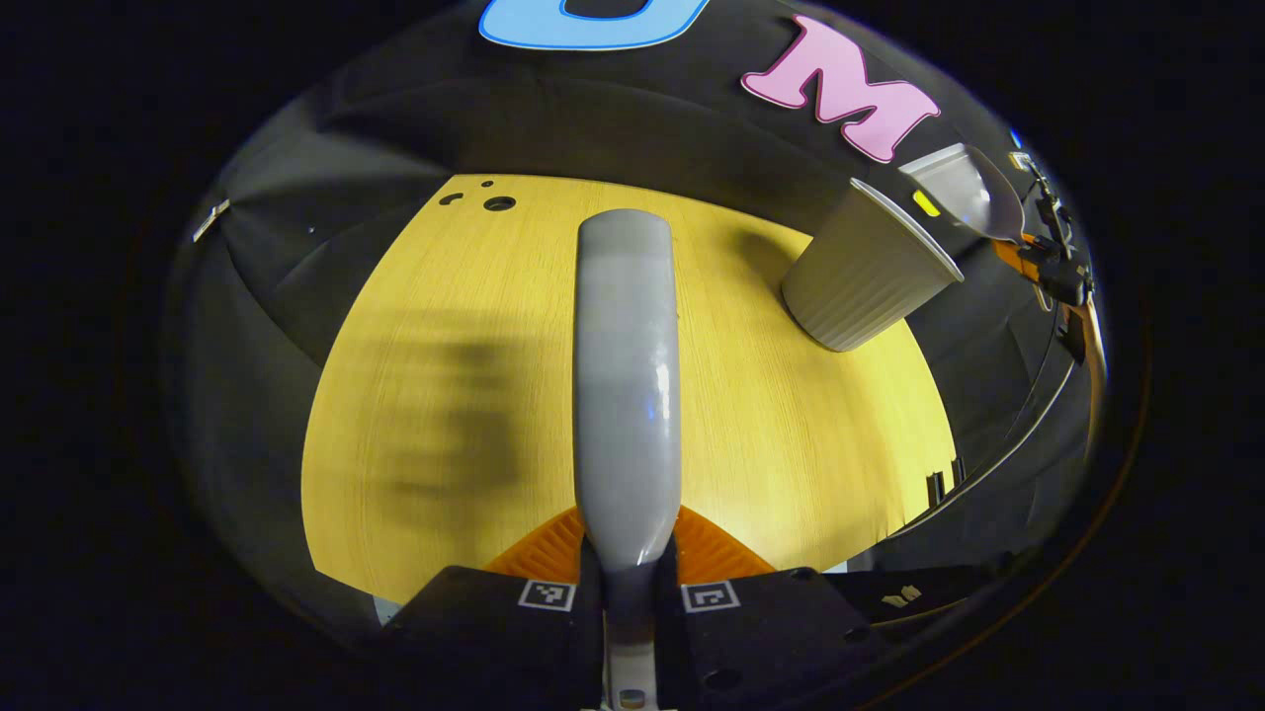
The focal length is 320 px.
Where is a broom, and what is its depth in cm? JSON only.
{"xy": [627, 375], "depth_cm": 11.2}
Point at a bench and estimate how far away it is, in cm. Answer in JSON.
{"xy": [425, 396], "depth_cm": 25.6}
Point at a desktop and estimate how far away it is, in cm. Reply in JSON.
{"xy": [790, 445], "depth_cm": 32.3}
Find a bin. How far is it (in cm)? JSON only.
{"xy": [864, 281], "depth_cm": 31.9}
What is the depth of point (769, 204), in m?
0.565
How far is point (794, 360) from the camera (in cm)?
39.8
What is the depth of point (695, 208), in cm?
56.0
